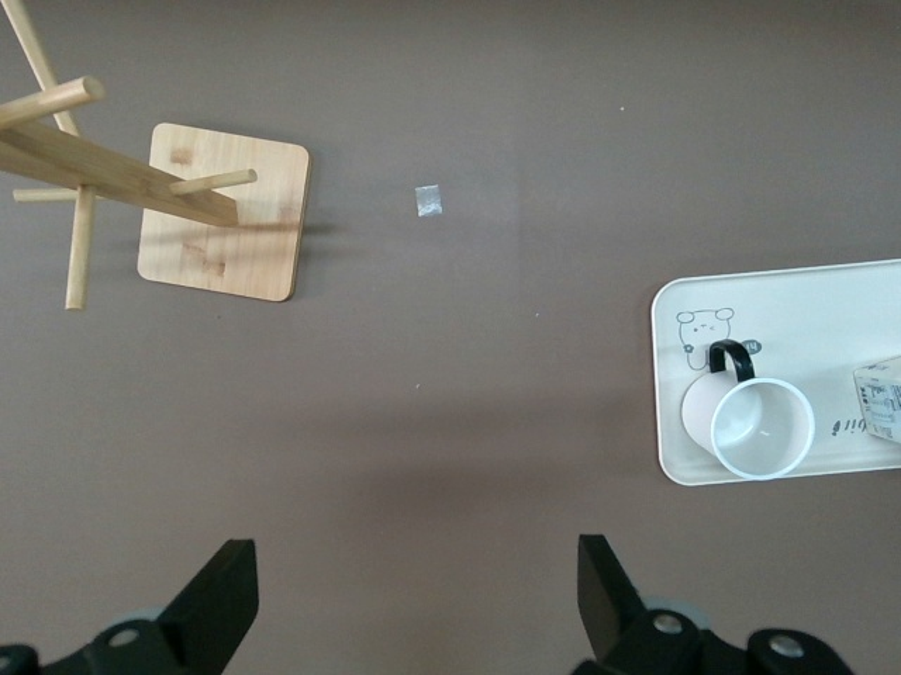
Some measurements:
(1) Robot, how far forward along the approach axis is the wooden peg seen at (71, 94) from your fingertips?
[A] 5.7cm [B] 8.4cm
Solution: [B]
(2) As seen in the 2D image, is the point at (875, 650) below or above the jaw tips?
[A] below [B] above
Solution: [A]
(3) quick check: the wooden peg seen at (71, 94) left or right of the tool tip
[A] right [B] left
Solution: [B]
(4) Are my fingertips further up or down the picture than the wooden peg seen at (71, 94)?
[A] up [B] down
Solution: [B]
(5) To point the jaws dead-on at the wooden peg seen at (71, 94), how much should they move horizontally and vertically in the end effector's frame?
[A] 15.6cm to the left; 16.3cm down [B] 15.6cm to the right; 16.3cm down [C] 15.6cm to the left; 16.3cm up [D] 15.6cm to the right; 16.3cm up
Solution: [C]
